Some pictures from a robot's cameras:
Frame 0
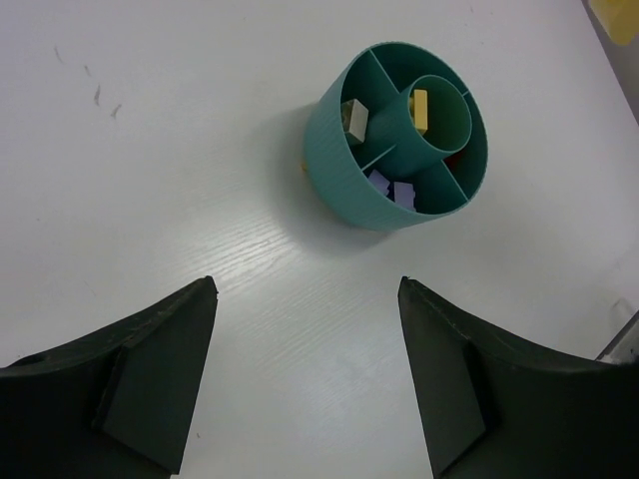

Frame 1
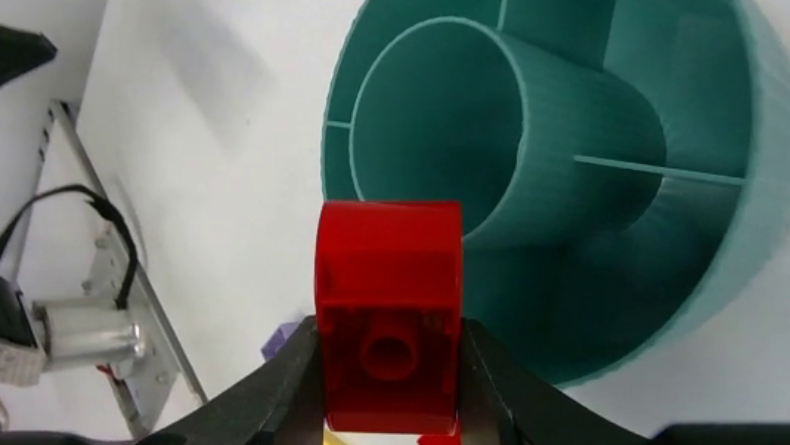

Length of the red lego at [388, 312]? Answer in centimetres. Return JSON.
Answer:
{"result_cm": 5.4}
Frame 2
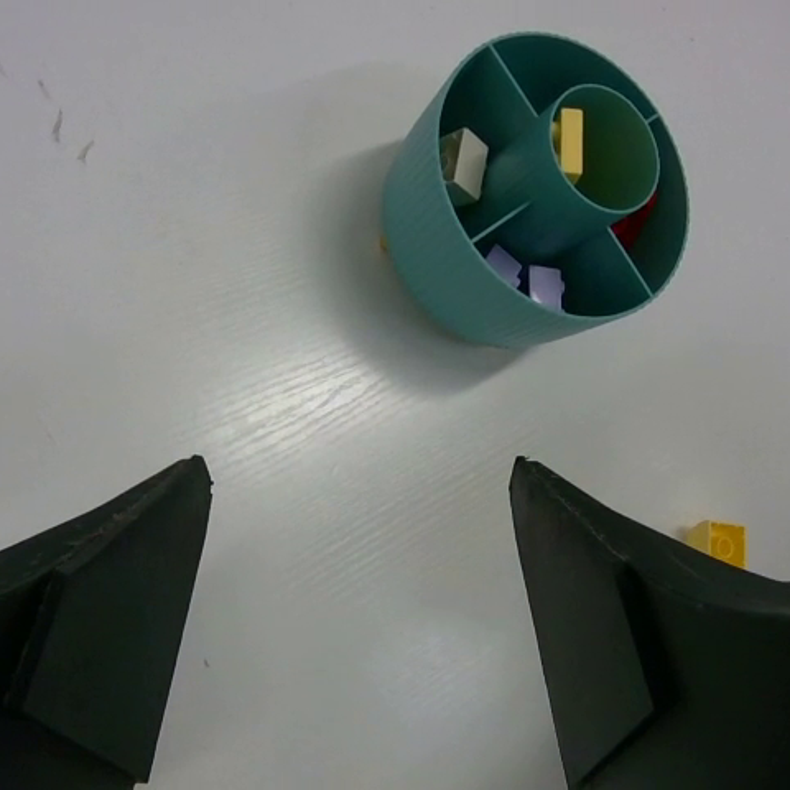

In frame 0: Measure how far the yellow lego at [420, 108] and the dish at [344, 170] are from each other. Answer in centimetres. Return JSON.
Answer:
{"result_cm": 7.1}
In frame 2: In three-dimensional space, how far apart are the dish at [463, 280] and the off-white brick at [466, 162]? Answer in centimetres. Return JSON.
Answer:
{"result_cm": 6.3}
